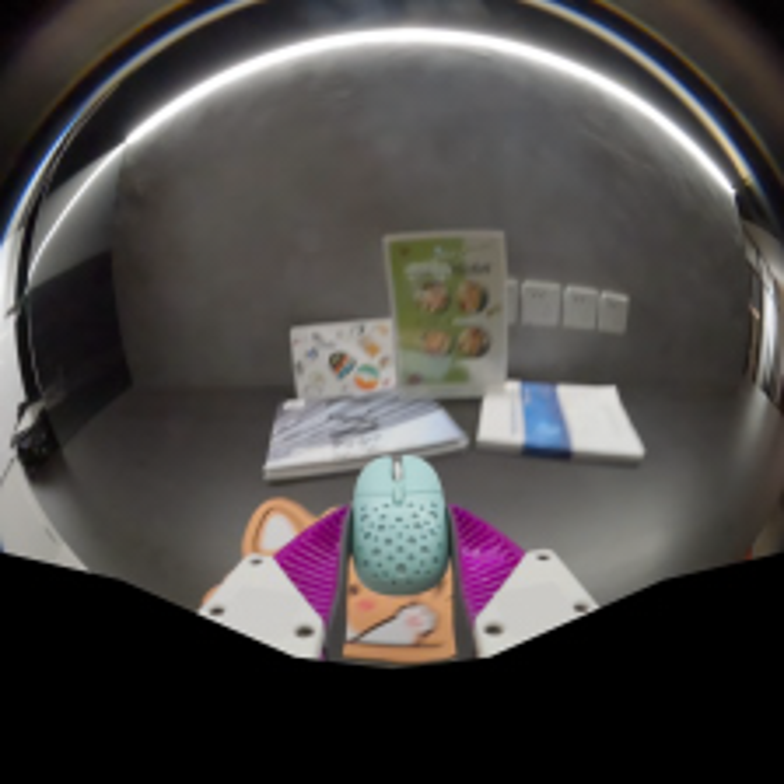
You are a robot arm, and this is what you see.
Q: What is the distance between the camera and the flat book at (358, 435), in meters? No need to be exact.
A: Approx. 0.49 meters.
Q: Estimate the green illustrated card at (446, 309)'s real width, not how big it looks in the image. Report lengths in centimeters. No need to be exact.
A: Approx. 21 centimeters.
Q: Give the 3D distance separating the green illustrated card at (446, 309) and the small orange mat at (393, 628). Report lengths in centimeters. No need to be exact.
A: Approx. 49 centimeters.
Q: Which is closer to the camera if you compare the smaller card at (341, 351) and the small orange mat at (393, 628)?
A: The small orange mat.
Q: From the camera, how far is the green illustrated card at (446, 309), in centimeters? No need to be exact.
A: Approx. 53 centimeters.
